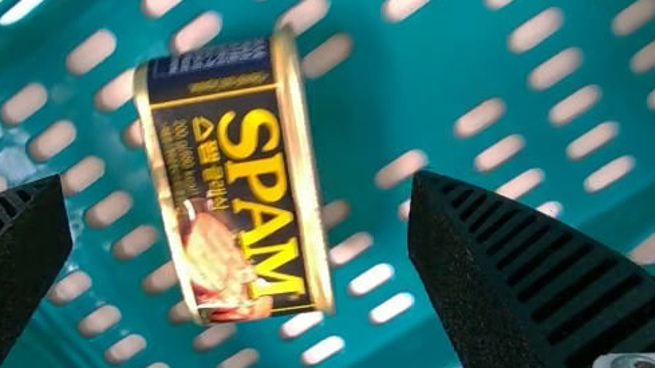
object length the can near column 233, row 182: 3.6 in
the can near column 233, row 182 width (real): 2.0 in
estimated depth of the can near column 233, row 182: 6.4 in
